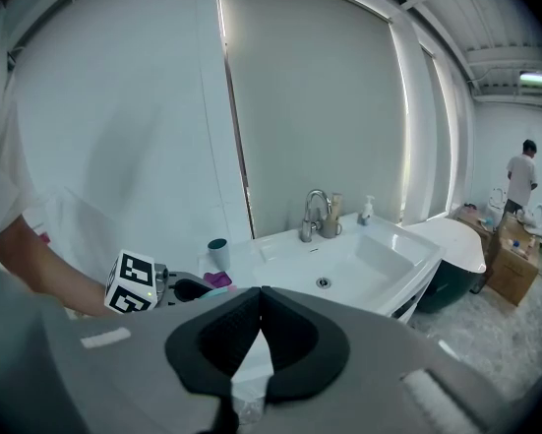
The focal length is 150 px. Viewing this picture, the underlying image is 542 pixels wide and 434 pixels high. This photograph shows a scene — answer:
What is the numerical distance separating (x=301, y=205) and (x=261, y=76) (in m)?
0.717

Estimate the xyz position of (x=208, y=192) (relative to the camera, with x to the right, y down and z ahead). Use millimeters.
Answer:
(-252, -98, 561)

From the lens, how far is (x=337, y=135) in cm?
77.3

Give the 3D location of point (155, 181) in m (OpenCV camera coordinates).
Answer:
(-0.453, -0.139, 0.485)

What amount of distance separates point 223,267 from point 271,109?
75.9 cm

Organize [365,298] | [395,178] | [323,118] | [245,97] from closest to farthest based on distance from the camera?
1. [365,298]
2. [245,97]
3. [323,118]
4. [395,178]

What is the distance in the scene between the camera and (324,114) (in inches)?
27.93

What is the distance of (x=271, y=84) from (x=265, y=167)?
43.2 cm

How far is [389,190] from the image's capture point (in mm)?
1042

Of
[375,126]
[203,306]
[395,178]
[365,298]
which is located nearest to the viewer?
[203,306]

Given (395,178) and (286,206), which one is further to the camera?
(395,178)

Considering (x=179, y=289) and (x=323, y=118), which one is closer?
(x=179, y=289)

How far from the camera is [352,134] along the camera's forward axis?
796 mm

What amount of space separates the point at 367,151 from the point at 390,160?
0.952 ft

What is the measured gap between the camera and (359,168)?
35.04 inches

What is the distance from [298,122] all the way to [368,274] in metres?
0.816

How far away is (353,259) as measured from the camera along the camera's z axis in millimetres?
706

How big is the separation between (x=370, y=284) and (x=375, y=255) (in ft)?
0.489

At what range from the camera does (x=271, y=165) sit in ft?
2.391

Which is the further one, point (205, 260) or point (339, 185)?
point (339, 185)

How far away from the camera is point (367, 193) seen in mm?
977

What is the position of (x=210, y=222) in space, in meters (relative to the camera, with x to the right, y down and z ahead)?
(-0.256, 0.026, 0.607)

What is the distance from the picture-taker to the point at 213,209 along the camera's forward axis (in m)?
0.590
